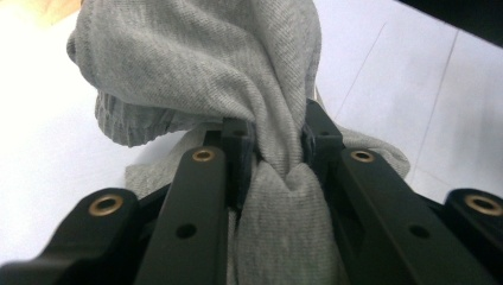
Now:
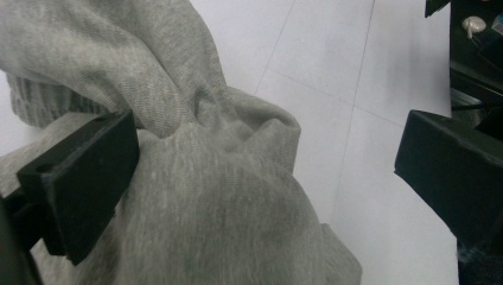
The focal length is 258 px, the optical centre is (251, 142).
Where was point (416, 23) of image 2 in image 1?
[493, 88]
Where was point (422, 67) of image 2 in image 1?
[495, 135]
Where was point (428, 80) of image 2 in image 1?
[501, 150]
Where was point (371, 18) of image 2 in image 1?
[443, 79]
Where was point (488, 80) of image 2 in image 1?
out of view
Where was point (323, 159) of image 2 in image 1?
hidden
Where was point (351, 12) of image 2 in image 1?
[423, 72]
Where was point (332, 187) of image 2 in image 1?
hidden
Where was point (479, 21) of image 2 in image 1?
out of view
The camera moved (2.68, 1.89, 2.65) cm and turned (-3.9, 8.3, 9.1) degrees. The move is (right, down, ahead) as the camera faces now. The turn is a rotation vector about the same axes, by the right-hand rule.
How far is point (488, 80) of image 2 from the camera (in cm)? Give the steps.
Match in image 1: out of view, so can't triangulate
Depth by eye ≈ 67.8 cm
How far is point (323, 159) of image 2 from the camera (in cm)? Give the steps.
Match in image 1: hidden, so can't triangulate
Depth by eye ≈ 21.9 cm
